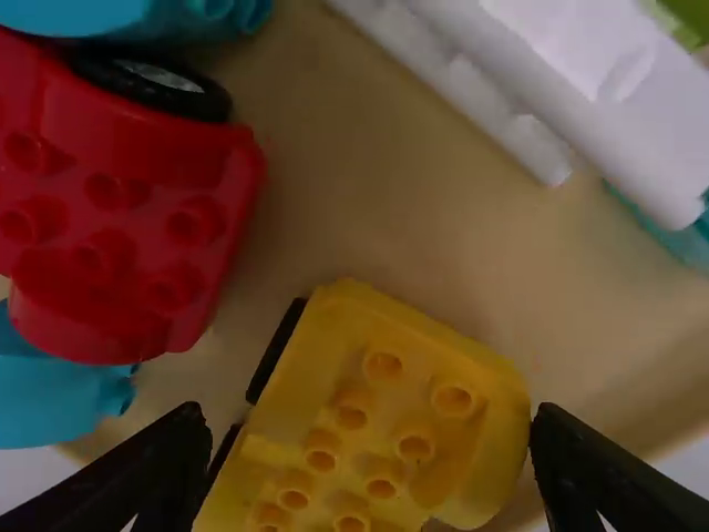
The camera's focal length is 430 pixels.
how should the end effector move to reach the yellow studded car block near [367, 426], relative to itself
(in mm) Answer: Move 0 mm to the right, 2 mm up and 2 mm back.
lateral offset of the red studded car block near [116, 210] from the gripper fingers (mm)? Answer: Maybe 50 mm to the left.
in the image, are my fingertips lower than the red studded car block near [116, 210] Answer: Yes.
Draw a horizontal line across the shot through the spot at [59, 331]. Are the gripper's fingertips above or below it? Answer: The gripper's fingertips appear below the spot at [59, 331] in the shot.
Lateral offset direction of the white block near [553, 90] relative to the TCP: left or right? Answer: Right for the white block near [553, 90].
